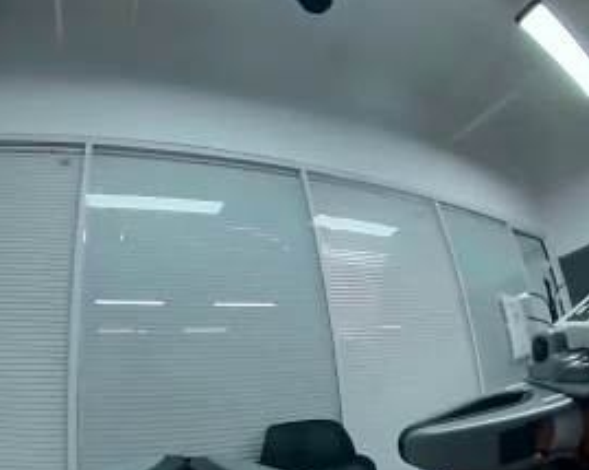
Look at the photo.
<question>How far is the spot at pixel 101,313 from where the picture was taken?
A. 189 in B. 40 in C. 408 in D. 87 in</question>
<answer>B.</answer>
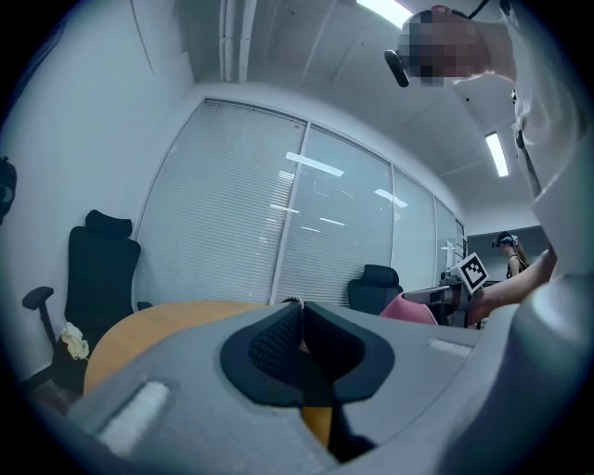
<question>How far is the spot at pixel 406,192 from where the picture was taken?
A. 17 in B. 31 in C. 58 in D. 9 in</question>
<answer>C.</answer>
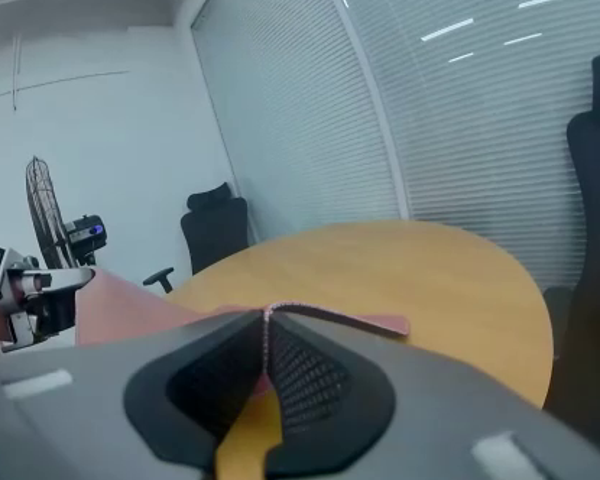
<question>How far is the spot at pixel 93,130 from where the picture was taken?
A. 37 in B. 23 in C. 14 in</question>
<answer>A.</answer>
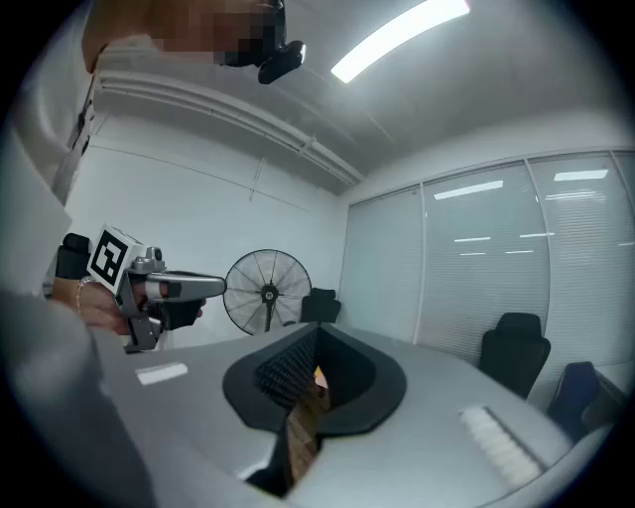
<question>How far is the spot at pixel 333,238 from where the picture was taken?
A. 26 in B. 49 in C. 93 in</question>
<answer>C.</answer>
